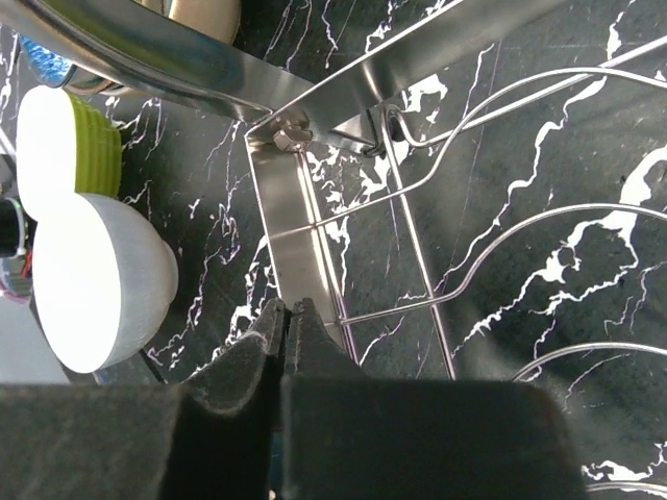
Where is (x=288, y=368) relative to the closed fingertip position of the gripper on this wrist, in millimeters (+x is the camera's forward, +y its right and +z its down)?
(-63, 6, 3)

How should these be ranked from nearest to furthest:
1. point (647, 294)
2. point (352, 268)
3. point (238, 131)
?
1. point (647, 294)
2. point (352, 268)
3. point (238, 131)

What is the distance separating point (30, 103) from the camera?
13.38 inches

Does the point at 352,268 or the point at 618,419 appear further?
the point at 352,268

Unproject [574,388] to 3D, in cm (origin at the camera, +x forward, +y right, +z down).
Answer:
(17.9, 9.4, 5.4)

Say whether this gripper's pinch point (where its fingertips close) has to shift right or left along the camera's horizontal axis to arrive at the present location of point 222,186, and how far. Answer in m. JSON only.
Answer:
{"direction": "left", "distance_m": 0.057}

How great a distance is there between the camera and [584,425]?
0.582ft

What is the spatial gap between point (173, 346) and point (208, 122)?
0.165 meters

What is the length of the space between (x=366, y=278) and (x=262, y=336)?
0.130 meters

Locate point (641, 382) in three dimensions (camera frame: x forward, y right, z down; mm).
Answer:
(166, 111, 48)

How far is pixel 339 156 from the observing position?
23.5 centimetres

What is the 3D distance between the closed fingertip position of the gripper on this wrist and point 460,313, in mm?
90

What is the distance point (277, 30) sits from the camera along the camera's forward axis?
0.827 ft

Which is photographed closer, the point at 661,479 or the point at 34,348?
the point at 661,479

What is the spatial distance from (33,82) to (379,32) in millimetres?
403

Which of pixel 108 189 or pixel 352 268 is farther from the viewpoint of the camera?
pixel 108 189

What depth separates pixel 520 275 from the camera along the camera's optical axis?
0.188 metres

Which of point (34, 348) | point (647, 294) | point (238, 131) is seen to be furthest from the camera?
point (34, 348)

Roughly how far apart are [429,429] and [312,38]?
9.59 inches

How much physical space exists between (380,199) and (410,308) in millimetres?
55

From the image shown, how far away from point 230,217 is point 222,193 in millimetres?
17

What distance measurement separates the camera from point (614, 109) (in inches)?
6.50

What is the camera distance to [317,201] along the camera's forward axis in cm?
24.4

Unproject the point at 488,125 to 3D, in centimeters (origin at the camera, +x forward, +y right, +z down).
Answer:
(19.1, 6.4, -5.2)

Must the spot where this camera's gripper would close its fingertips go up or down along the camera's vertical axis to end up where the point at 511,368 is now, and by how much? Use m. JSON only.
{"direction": "down", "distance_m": 0.030}

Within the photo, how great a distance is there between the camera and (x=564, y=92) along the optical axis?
0.571 feet

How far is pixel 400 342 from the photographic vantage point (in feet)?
0.726
